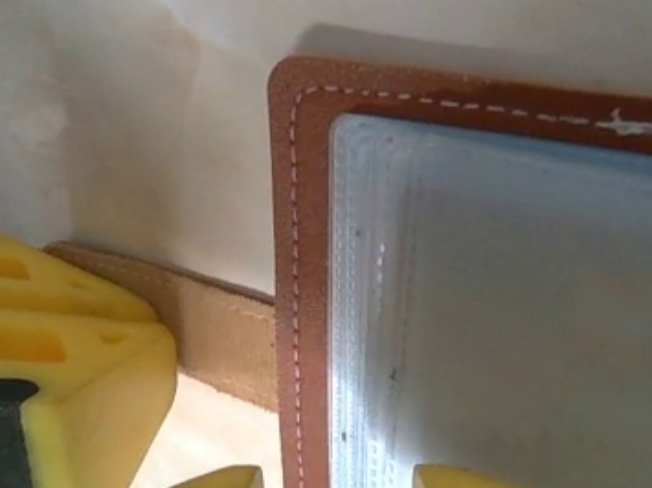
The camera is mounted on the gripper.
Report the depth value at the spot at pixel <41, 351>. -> around 11.0 centimeters
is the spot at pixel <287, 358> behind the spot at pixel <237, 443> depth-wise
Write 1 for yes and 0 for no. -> 0
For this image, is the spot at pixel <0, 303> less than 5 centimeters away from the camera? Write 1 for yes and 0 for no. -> 0
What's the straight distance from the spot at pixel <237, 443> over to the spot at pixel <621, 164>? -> around 9.1 centimeters
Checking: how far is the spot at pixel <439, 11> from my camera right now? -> around 8.6 centimeters
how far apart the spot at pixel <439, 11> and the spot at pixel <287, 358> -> around 5.9 centimeters
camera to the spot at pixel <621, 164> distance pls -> around 7.7 centimeters
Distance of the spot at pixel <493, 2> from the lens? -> around 8.3 centimeters
